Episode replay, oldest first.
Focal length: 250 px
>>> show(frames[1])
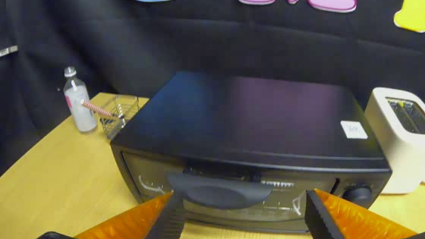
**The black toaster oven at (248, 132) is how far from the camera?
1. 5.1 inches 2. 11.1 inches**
2

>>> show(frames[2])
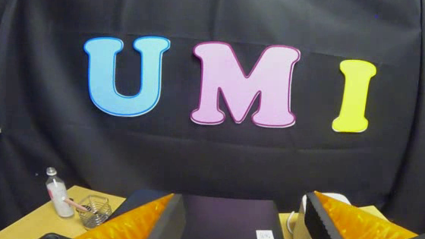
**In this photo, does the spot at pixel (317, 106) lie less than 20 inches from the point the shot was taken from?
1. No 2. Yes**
1

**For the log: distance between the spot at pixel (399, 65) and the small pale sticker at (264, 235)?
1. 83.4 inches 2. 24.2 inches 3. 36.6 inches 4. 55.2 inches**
3

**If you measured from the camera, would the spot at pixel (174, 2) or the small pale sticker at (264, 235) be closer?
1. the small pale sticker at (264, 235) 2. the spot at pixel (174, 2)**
1

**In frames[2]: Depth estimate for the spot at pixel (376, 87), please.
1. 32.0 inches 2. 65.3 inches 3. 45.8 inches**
1

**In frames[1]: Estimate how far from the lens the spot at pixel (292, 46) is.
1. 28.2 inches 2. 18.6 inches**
1

